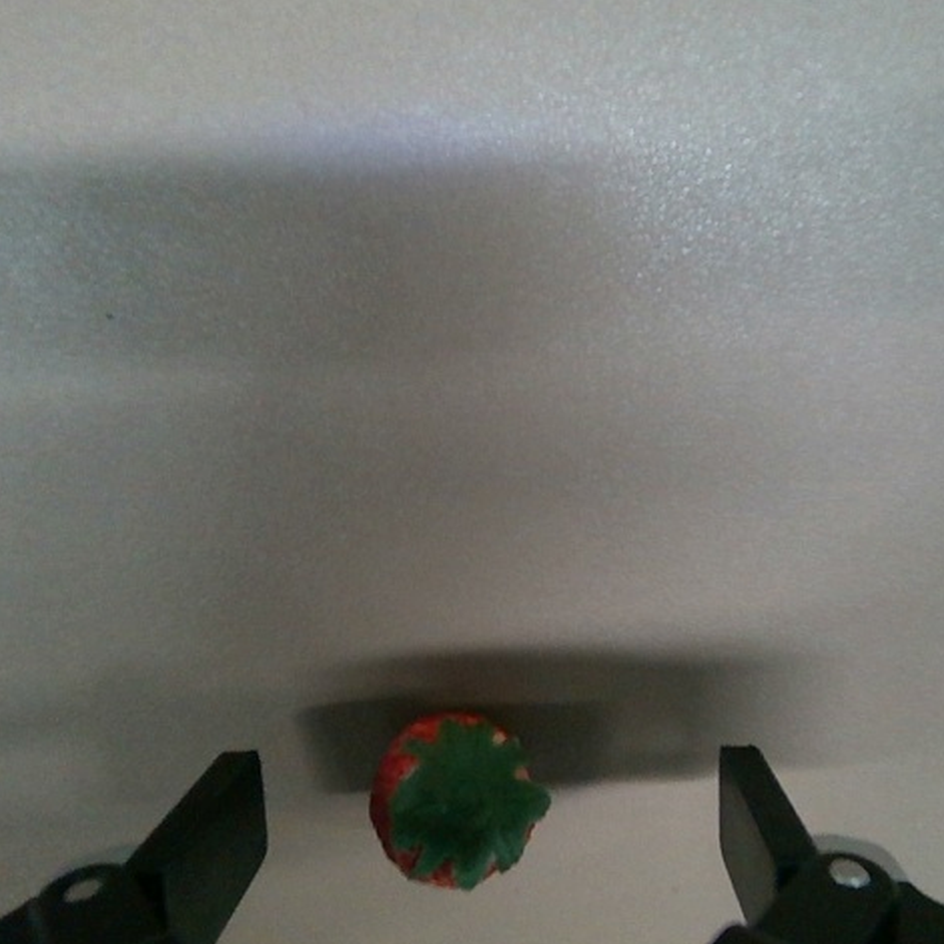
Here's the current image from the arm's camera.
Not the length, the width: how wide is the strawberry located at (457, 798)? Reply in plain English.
Best guess: 3cm.
